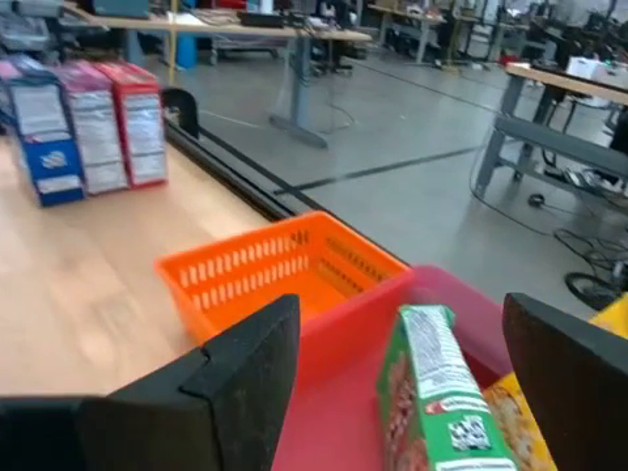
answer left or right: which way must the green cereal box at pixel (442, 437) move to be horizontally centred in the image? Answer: Left
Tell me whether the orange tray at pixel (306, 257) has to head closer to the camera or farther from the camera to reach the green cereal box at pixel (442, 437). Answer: Closer
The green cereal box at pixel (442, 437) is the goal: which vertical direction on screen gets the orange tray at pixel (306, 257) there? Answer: Down
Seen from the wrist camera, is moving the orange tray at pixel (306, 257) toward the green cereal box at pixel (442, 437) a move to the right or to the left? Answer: Right
